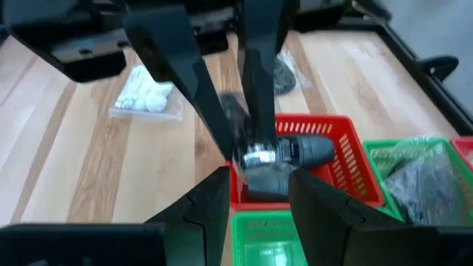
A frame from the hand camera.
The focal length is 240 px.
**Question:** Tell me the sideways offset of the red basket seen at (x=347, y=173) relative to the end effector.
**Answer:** 0.117 m right.

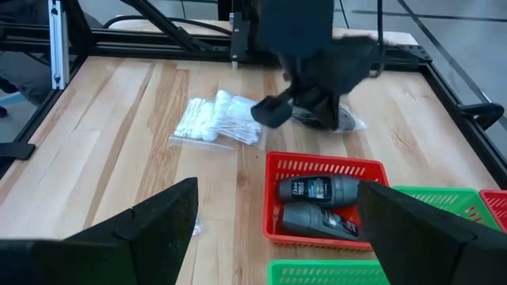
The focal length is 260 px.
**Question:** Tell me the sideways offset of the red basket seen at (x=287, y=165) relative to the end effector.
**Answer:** 0.034 m right.

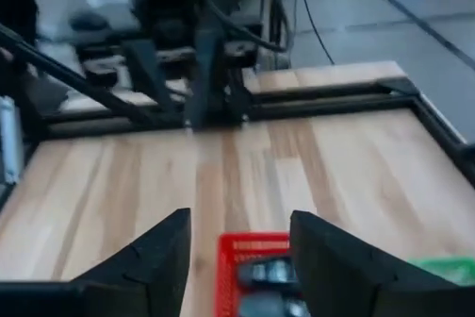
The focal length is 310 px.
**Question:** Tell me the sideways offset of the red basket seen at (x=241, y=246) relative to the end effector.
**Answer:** 0.024 m right.

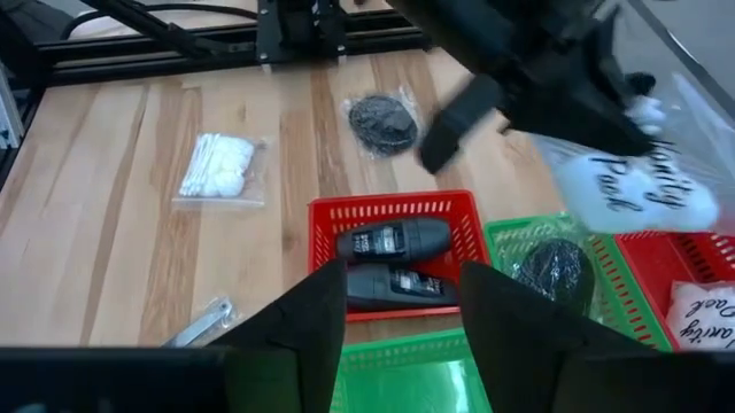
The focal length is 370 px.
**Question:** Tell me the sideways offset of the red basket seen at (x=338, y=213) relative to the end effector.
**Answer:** 0.041 m left.

